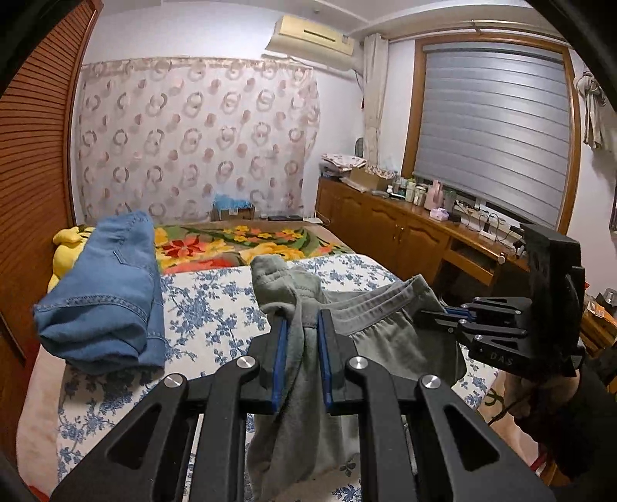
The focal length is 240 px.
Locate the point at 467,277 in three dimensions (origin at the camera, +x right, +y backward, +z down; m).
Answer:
(1.008, -1.202, 0.103)

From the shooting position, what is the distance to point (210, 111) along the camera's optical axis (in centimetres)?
155.6

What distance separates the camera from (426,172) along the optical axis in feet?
5.621

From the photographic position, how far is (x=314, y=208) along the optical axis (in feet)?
7.858

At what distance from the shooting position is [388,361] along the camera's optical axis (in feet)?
0.502

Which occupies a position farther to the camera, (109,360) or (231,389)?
(109,360)

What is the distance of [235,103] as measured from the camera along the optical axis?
160.9cm

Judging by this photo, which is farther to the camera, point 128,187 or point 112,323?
point 128,187

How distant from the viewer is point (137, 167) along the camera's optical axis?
1470 millimetres

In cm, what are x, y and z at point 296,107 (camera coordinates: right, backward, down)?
(-5.3, -183.0, -136.6)

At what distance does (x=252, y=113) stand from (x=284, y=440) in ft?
6.999

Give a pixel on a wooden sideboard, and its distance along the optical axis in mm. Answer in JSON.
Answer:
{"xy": [405, 236], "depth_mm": 1512}

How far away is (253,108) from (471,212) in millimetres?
1901

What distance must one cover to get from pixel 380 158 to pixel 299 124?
0.806 meters

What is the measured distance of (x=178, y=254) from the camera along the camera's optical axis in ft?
3.304

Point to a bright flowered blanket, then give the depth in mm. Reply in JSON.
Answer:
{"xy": [231, 247], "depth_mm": 1145}

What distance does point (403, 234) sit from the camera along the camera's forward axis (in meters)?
1.523

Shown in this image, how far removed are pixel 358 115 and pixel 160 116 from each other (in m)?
1.879

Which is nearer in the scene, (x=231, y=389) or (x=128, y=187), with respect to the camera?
(x=231, y=389)
